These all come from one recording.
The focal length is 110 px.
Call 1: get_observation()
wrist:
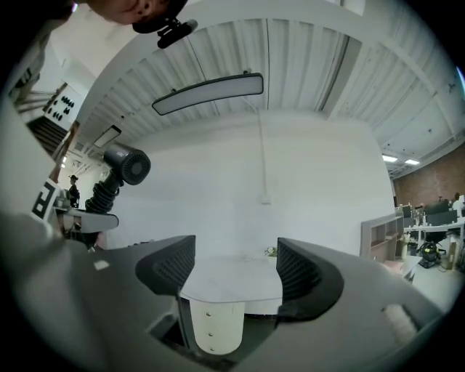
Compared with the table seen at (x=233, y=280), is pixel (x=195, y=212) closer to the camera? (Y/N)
N
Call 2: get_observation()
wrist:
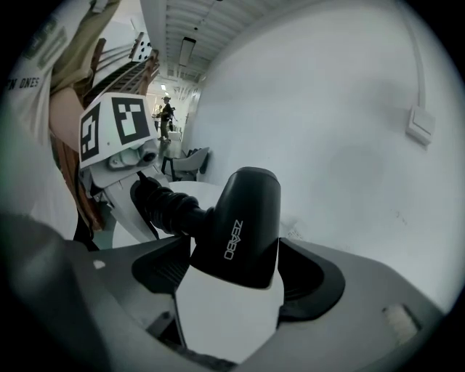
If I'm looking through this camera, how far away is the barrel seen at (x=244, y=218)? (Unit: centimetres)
9.8cm
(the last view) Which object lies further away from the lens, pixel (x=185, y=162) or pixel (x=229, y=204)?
Pixel (x=185, y=162)
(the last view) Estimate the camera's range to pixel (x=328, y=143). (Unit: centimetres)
30.2cm
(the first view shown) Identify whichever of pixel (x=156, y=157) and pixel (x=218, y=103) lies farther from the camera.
Pixel (x=156, y=157)
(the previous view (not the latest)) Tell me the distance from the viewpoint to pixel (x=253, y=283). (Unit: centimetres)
55.5cm
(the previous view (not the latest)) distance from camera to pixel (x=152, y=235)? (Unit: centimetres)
109.2cm
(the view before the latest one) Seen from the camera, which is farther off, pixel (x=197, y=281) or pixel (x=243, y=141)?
Pixel (x=243, y=141)
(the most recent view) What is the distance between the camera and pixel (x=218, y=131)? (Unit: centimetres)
102.1cm
